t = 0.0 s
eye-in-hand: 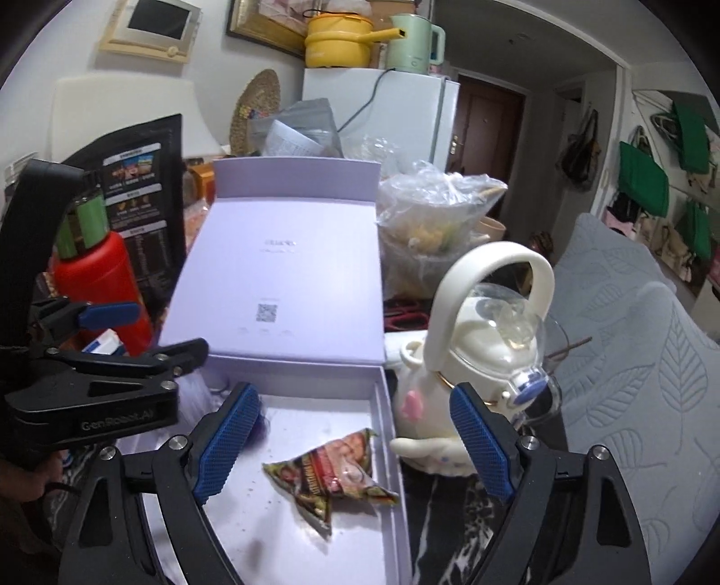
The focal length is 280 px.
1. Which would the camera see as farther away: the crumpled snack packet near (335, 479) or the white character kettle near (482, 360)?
the crumpled snack packet
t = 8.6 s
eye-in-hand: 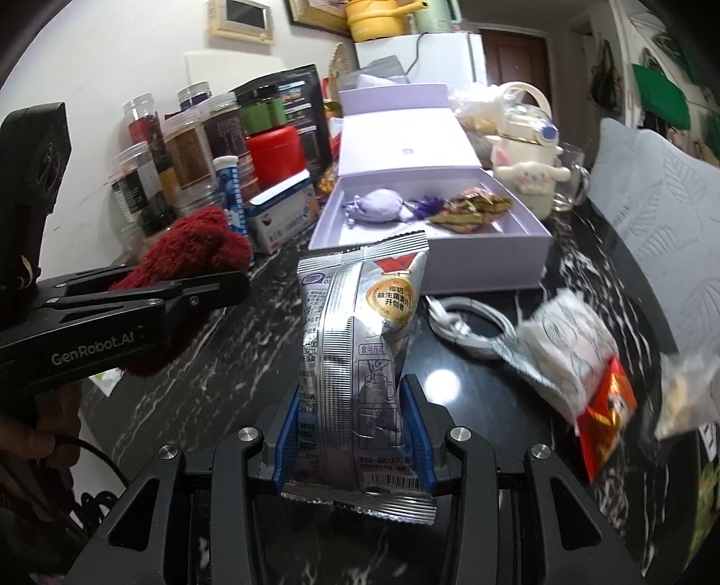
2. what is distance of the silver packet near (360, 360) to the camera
approx. 9.0cm
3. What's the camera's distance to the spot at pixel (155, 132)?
approx. 30.6cm
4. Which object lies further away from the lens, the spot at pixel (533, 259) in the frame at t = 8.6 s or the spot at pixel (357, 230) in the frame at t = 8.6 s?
the spot at pixel (357, 230) in the frame at t = 8.6 s
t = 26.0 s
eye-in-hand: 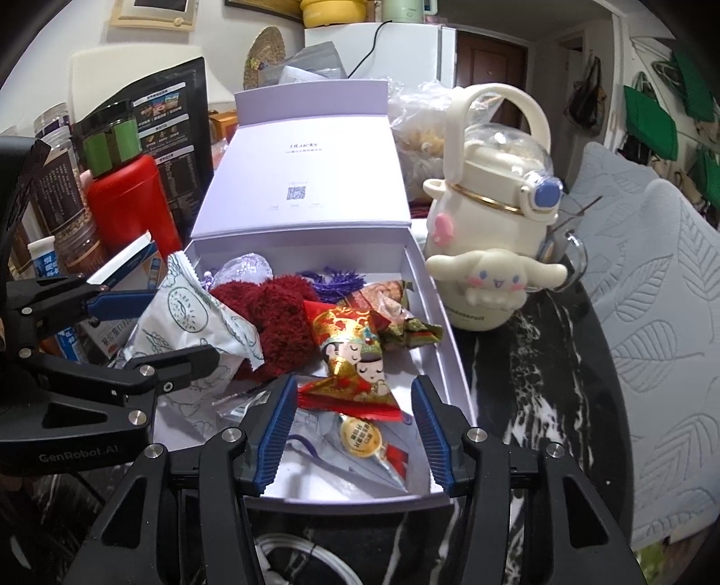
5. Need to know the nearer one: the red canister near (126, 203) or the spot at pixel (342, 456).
the spot at pixel (342, 456)
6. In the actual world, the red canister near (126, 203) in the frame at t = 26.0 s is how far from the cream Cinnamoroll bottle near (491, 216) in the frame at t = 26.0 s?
approx. 34.3cm
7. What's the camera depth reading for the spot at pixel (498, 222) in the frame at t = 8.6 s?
approx. 31.6cm
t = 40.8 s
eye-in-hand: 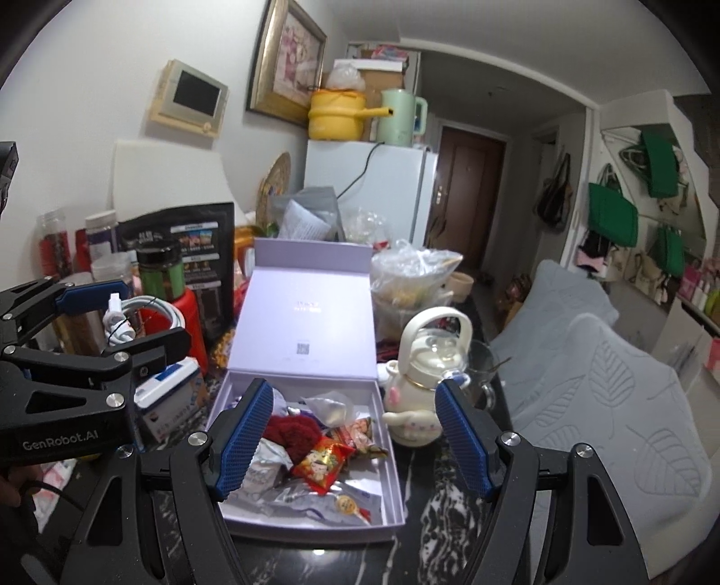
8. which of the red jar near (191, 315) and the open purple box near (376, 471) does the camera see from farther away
the red jar
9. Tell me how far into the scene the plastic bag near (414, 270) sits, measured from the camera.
approx. 50.1cm
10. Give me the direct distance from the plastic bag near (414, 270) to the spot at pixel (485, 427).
approx. 43.9cm
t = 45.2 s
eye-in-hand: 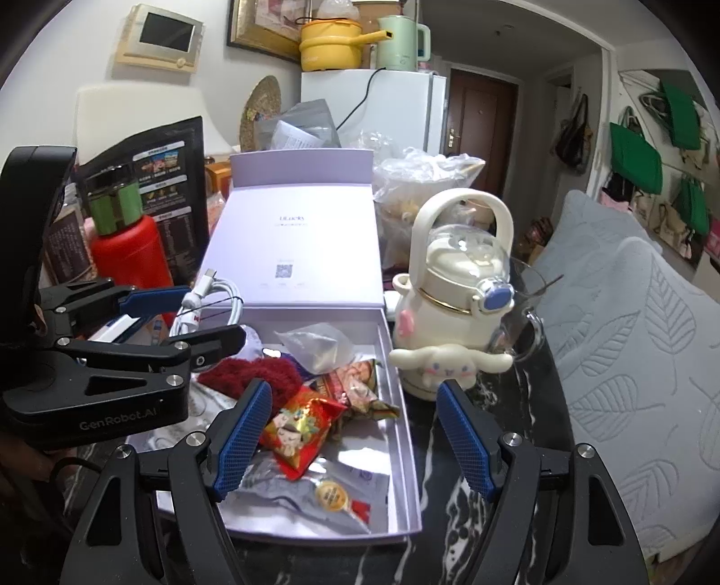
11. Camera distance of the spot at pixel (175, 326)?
approx. 15.8cm
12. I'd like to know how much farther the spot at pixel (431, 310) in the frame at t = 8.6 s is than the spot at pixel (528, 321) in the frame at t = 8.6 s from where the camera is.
approx. 6.2cm
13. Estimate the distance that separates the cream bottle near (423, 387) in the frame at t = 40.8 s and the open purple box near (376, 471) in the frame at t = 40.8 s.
approx. 13.0cm
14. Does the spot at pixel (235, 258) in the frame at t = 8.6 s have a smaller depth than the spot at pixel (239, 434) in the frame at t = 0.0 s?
no
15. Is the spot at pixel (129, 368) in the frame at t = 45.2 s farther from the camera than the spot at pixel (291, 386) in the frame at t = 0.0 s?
no
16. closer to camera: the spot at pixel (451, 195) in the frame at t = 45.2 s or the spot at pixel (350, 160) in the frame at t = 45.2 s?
the spot at pixel (451, 195) in the frame at t = 45.2 s
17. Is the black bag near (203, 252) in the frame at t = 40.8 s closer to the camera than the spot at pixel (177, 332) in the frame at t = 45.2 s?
no
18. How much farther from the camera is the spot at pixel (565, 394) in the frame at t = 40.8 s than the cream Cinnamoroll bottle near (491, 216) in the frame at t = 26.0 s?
23.0cm
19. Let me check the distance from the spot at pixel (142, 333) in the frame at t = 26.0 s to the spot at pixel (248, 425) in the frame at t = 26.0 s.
approx. 9.5cm
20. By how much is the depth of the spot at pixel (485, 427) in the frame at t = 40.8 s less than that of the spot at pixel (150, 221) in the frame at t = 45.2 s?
18.7cm
